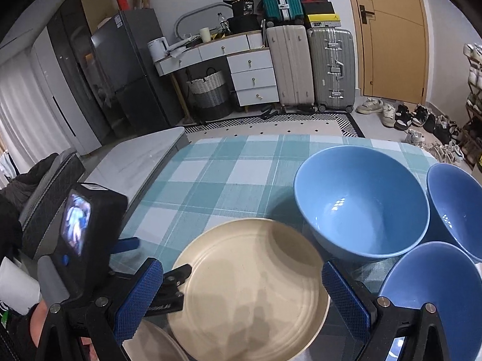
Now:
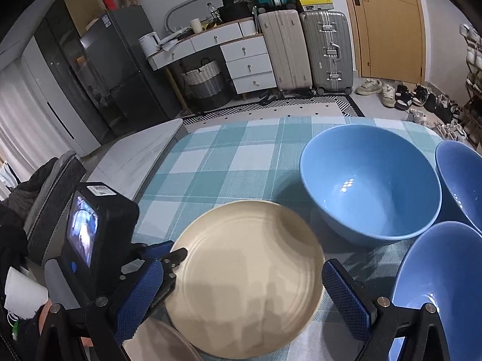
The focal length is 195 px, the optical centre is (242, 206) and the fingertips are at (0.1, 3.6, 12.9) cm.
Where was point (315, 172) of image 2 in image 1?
[309, 189]
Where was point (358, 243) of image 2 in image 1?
[346, 260]
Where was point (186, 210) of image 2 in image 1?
[183, 219]
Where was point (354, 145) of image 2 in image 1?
[349, 165]
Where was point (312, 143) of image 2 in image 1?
[308, 161]
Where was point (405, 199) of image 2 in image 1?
[394, 219]
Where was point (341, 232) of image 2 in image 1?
[330, 249]
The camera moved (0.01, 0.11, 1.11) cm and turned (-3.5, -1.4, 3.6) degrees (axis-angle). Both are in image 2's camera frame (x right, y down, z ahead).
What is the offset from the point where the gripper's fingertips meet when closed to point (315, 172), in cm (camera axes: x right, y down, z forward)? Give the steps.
Match in image 1: (309, 189)
Lens distortion: small
Corrected for the turn = (309, 189) rotated by (3.5, 1.4, -3.6) degrees = (313, 172)
Parallax in x = 313 - 315 = -2 px, too small to triangulate
Depth by eye ≈ 21.0 cm
Right of the camera ≈ 8.4 cm
Down from the camera ≈ -3.9 cm
From the fingertips = (right, down, depth) - fingertips = (8.4, -3.9, 21.0) - (0.1, 3.6, 12.9) = (8.3, -7.5, 8.1) cm
Between the fingers? no
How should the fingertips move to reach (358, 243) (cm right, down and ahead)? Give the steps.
Match in image 1: (346, 260)
Lens distortion: too large to triangulate
Depth by eye ≈ 17.3 cm
Right of the camera ≈ 12.0 cm
Down from the camera ≈ 3.8 cm
From the fingertips = (right, down, depth) - fingertips = (12.0, 3.8, 17.3) - (0.1, 3.6, 12.9) = (11.9, 0.2, 4.4) cm
Between the fingers? no
